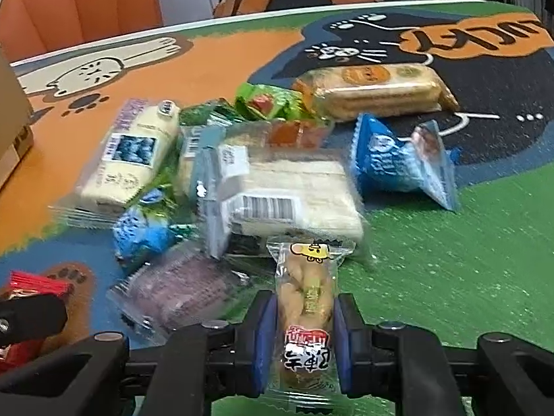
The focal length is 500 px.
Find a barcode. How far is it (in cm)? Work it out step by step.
Location: (250, 206)
Opposite edges: (236, 207), (293, 210)
Size in the image = sqrt((293 - 236)^2 + (210 - 207)^2) = 57 px
Actual size ≈ 2.4 cm
Distance = focal length * actual size / size in the image = 500 * 2.4 / 57 = 21.1 cm
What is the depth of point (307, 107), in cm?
31.0
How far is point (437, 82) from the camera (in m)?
0.31
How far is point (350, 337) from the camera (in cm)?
10.3
